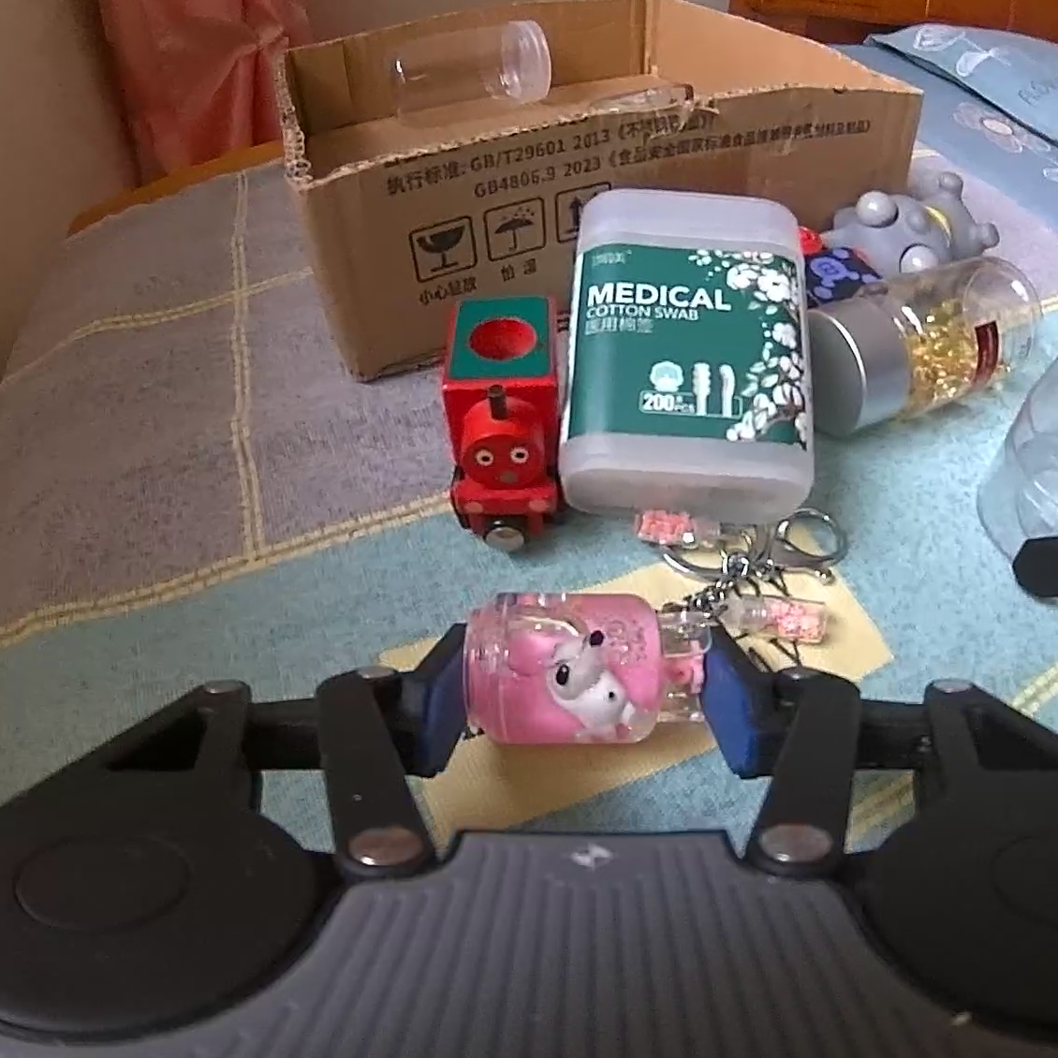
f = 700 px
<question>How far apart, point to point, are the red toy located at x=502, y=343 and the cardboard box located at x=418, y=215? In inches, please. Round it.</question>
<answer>Roughly 2 in.</answer>
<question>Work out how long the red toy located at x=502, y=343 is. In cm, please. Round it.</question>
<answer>It measures roughly 7 cm.</answer>
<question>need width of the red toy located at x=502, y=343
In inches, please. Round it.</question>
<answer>About 1 in, judging by the image.</answer>
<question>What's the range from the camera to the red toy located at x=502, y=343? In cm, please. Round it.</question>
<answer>It's about 17 cm away.</answer>
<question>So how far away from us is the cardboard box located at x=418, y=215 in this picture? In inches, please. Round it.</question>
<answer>Close to 7 in.</answer>
